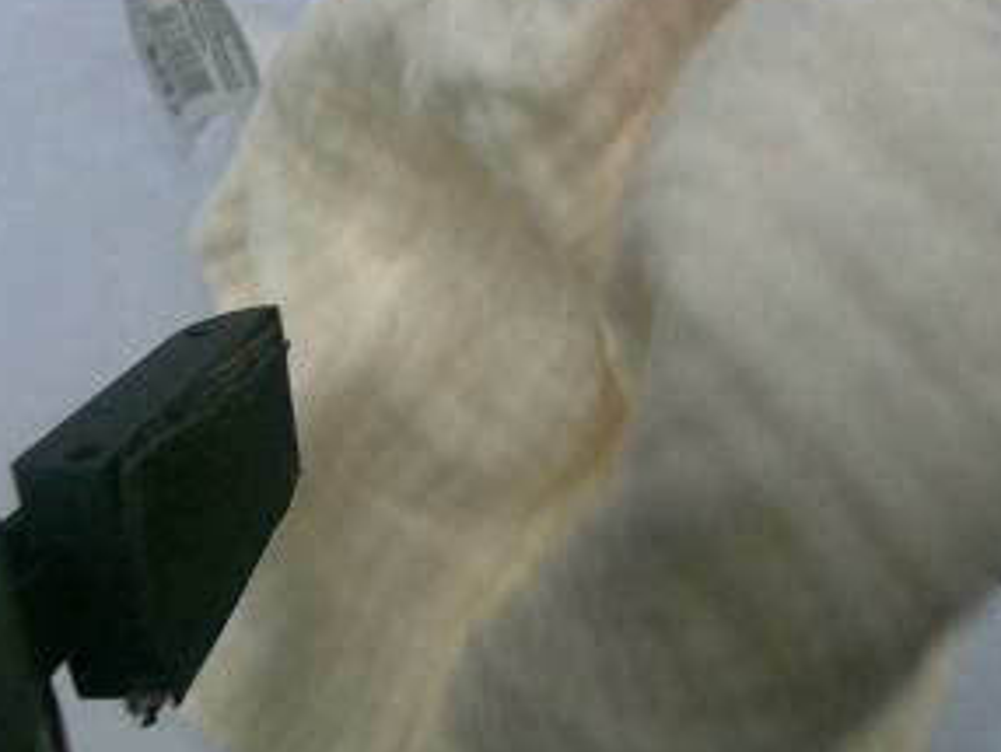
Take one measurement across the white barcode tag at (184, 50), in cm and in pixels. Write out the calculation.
Physical size ≈ 2.4 cm
Opposite edges: (146, 66), (243, 27)
Apparent size = √((243 − 146)² + (66 − 27)²) = 105 px
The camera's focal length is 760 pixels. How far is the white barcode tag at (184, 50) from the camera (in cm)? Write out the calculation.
Distance from the camera = focal length × physical size ÷ apparent size = 760 × 2.4 ÷ 105 = 17.4 cm
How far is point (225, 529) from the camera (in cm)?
8.7
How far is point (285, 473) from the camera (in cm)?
10.4
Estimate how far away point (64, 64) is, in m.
0.173
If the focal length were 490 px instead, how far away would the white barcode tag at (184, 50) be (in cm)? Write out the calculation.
Distance from the camera = focal length × physical size ÷ apparent size = 490 × 2.4 ÷ 105 = 11.2 cm
